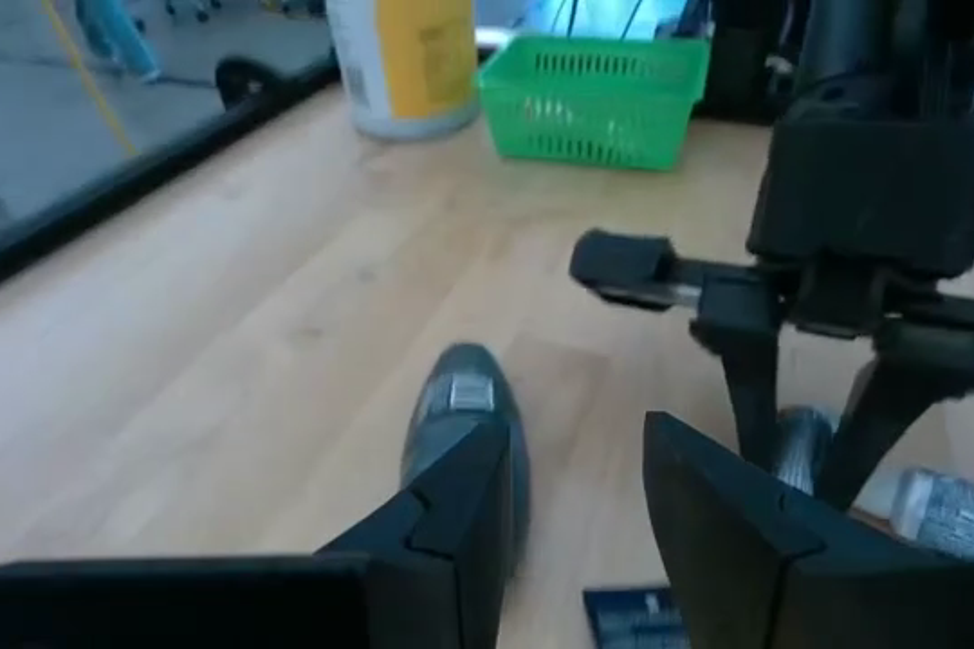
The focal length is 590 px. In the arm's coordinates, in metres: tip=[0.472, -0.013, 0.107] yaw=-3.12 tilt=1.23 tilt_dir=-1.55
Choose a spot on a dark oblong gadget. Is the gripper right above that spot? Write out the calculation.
Dark oblong gadget: pixel (460, 406)
Where the gripper would land: below the image
Error right in the image ≈ -0.031 m
Error up in the image ≈ 0.071 m
Image right, in the arm's axes = (cos(yaw), sin(yaw)) = (cos(-3.12), sin(-3.12)) = (-1.000, -0.022)
Image up, in the arm's axes = (-sin(yaw), cos(yaw)) = (0.022, -1.000)
Move = error right * image right + error up * image up = -0.031 * (-1.000, -0.022) + 0.071 * (0.022, -1.000) = (0.033, -0.070) m
Target = tip + move = (0.472, -0.013) + (0.033, -0.070) = (0.505, -0.083) m
Distance to move = sqrt(0.033^2 + (-0.070)^2) = 0.077 m
Lined up (within 0.02 m)? 0.077 >= 0.02, so no
